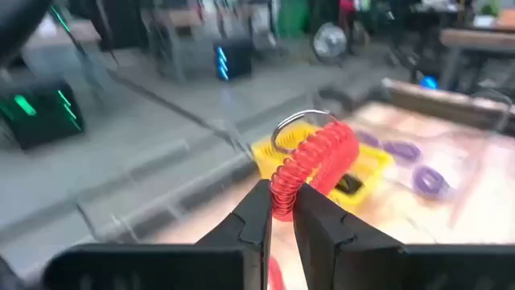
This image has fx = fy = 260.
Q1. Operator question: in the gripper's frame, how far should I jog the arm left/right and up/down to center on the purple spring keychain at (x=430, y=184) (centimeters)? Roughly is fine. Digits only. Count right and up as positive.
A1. (23, -11)

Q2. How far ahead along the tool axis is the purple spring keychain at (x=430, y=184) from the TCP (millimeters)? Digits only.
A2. 225

